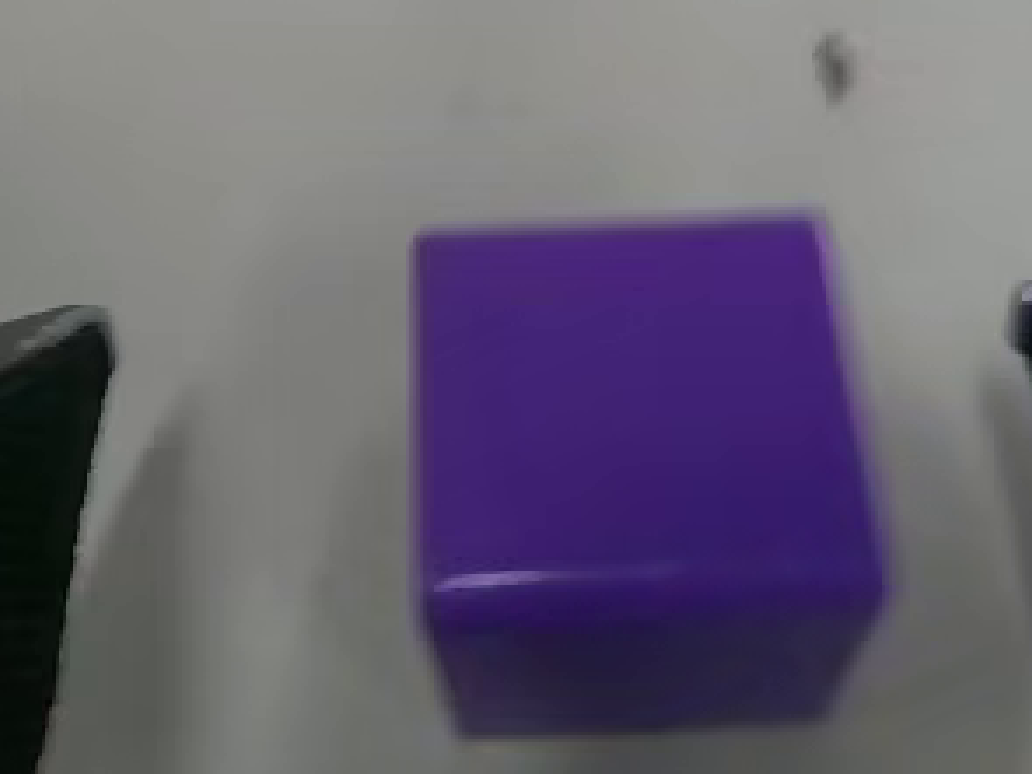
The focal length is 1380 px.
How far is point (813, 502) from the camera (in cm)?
8.3
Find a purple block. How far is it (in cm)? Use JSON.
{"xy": [634, 460], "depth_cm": 8.6}
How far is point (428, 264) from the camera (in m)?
0.095
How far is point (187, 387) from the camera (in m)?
0.125
